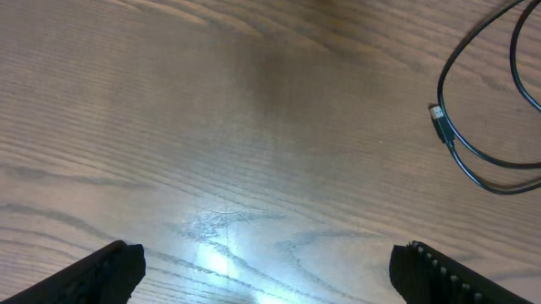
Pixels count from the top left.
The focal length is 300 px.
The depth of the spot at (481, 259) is 0.321m.
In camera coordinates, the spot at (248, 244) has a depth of 0.318m.
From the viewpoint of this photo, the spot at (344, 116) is 0.320m away.
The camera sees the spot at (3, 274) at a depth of 0.312m.
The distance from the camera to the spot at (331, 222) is 0.319m.
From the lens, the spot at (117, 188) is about 0.315m away.
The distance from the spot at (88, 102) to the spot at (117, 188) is 0.098m.
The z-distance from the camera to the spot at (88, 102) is 0.315m.
